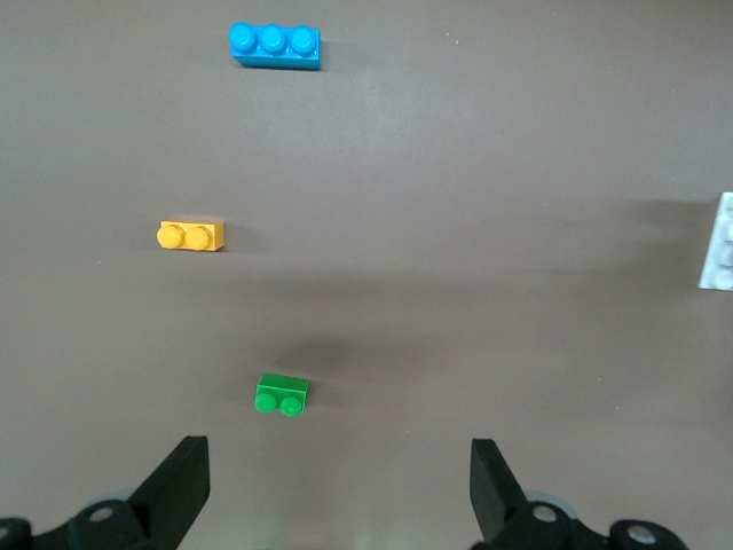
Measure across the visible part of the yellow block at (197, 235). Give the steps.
Actual span ≈ 7.3 cm
Edges: (157, 234), (223, 237)
Apparent span = √((223 - 157)² + (237 - 234)²) = 66 px
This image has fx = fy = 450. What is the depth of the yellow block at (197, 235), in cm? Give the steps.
Distance = focal length · actual span / apparent span = 450 · 7.3 / 66 = 49.8 cm
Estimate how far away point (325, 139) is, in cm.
53.4
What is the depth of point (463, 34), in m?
0.513
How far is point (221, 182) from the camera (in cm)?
54.1
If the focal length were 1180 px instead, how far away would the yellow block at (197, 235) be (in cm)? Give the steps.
Distance = focal length · actual span / apparent span = 1180 · 7.3 / 66 = 130.5 cm
